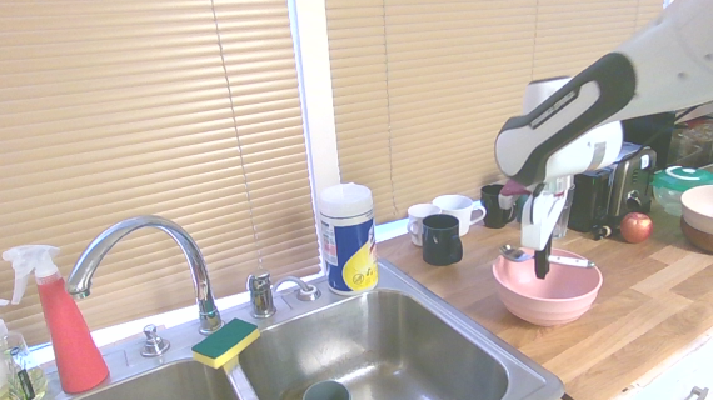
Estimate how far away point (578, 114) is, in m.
0.560
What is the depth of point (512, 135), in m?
0.667
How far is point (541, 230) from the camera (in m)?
0.766
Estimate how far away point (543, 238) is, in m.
0.774
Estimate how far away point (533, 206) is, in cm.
75.5
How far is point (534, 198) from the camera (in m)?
0.758
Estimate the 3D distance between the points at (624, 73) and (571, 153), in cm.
17.1
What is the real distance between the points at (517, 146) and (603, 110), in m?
0.141
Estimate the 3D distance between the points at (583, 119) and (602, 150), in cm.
14.1
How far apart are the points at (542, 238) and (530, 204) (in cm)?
6.0
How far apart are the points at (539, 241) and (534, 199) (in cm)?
6.7
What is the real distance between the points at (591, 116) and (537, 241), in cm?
27.2
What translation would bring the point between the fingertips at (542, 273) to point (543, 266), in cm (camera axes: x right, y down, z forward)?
-0.4, -1.3, -1.8
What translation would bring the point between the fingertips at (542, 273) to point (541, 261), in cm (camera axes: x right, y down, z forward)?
-1.0, -2.2, -2.2
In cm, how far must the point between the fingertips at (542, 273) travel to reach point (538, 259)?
3.8
